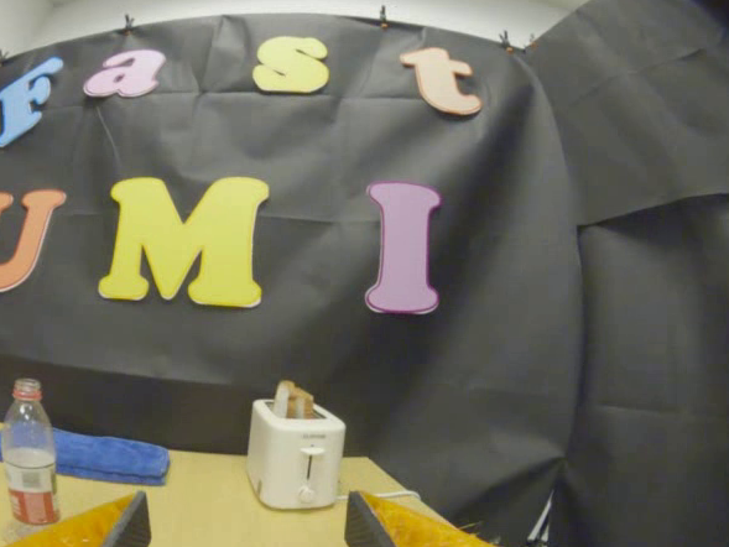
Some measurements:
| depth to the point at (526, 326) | 73.3cm |
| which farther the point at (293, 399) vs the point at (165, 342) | The point at (165, 342) |
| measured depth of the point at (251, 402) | 68.6cm |
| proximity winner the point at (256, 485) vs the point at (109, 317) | The point at (256, 485) |
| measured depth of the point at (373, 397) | 72.6cm |
